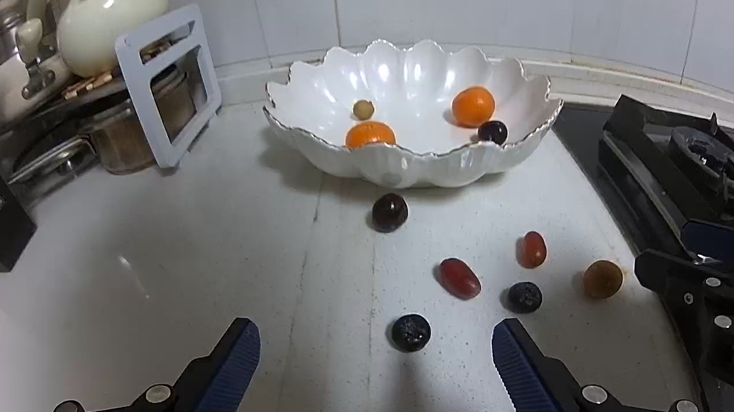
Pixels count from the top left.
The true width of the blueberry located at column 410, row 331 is 0.9 in.
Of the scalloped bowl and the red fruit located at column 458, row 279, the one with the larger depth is the scalloped bowl.
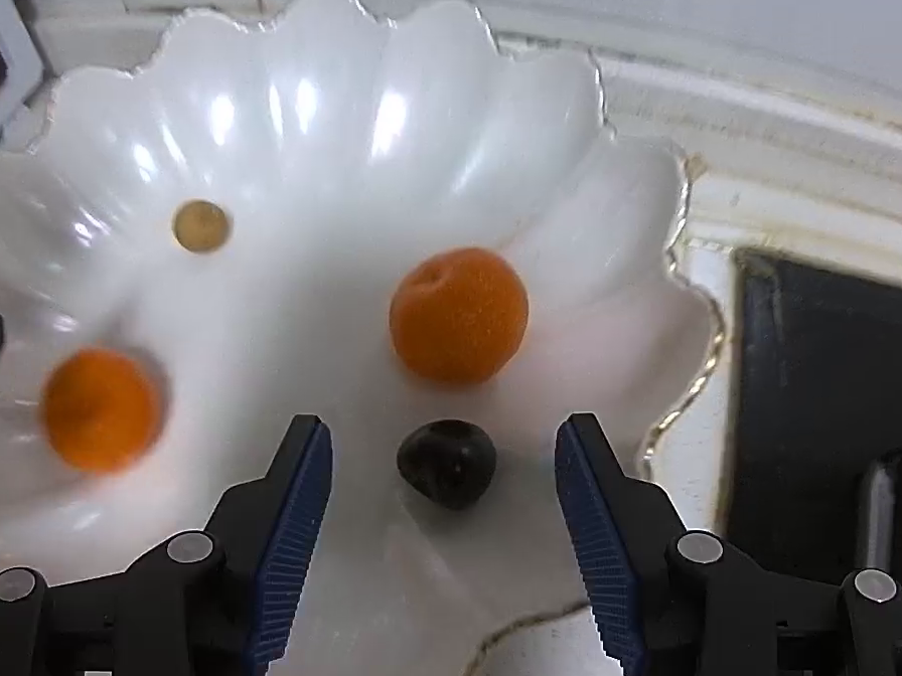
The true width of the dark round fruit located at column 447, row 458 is 1.1 in.
